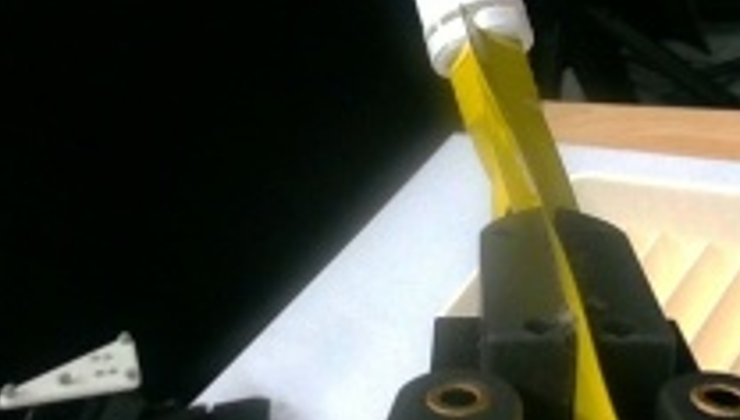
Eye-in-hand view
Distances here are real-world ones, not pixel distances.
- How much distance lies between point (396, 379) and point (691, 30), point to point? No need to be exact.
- 1.33m
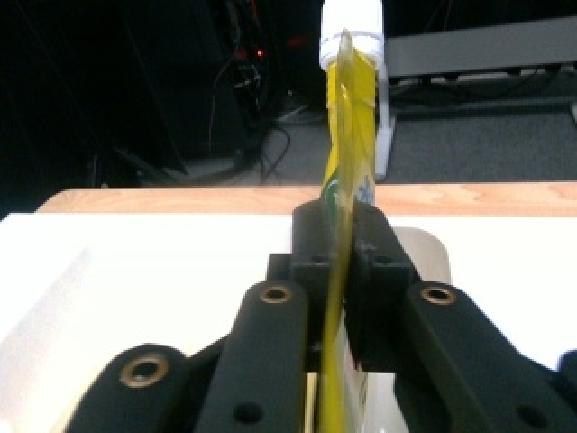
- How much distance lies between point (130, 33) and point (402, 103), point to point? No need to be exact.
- 1.23m
